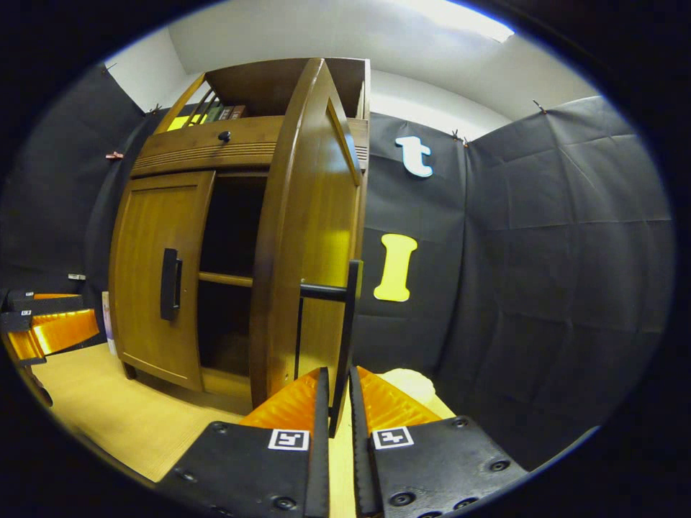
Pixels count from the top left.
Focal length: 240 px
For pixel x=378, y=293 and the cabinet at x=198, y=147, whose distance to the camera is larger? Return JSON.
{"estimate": "pixel x=378, y=293"}
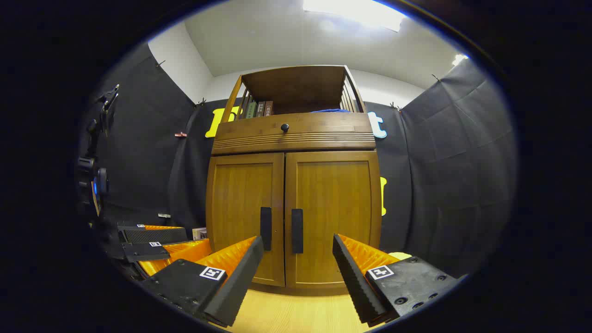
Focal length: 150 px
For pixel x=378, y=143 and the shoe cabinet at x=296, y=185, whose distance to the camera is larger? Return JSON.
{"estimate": "pixel x=378, y=143"}
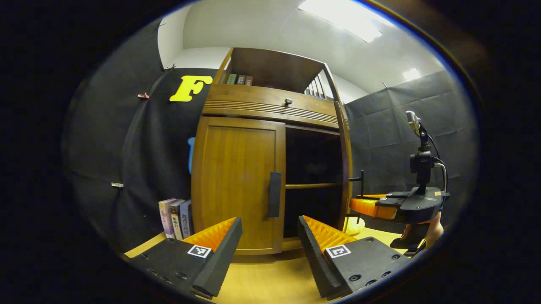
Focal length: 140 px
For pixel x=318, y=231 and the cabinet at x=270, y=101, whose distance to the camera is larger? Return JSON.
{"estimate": "cabinet at x=270, y=101"}
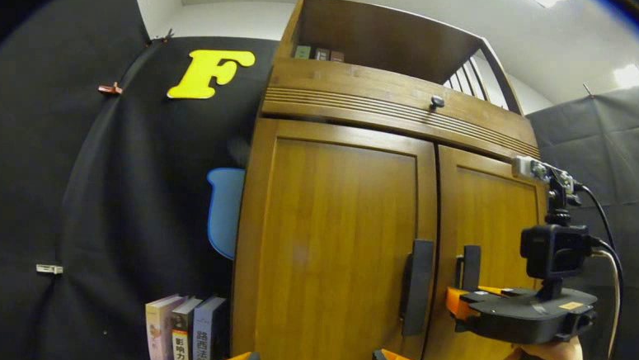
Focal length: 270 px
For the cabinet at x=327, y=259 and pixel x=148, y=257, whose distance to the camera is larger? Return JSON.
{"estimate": "pixel x=148, y=257"}
